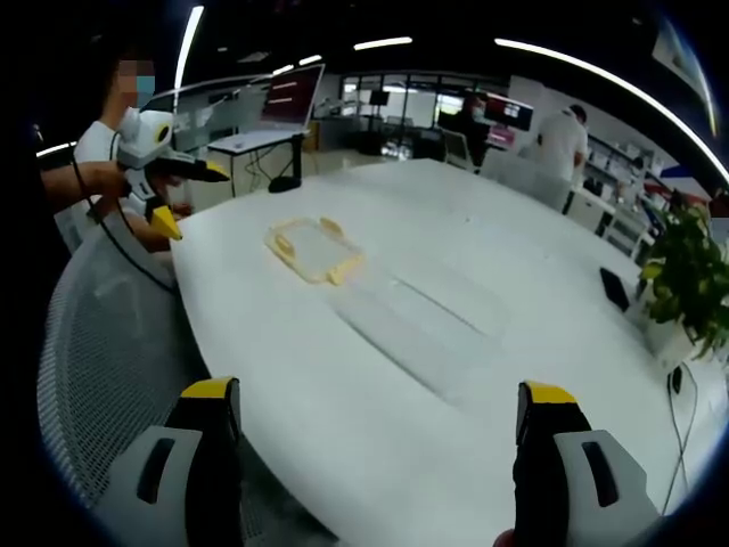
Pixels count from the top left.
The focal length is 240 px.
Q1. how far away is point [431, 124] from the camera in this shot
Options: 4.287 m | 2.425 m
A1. 4.287 m

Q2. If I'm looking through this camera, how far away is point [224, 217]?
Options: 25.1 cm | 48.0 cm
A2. 48.0 cm

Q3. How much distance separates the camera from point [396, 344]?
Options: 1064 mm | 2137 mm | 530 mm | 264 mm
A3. 264 mm

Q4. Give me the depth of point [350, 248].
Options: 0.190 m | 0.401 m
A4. 0.401 m

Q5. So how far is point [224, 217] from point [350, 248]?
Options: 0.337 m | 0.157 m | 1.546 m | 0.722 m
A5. 0.337 m

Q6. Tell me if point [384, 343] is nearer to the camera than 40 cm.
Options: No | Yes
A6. Yes

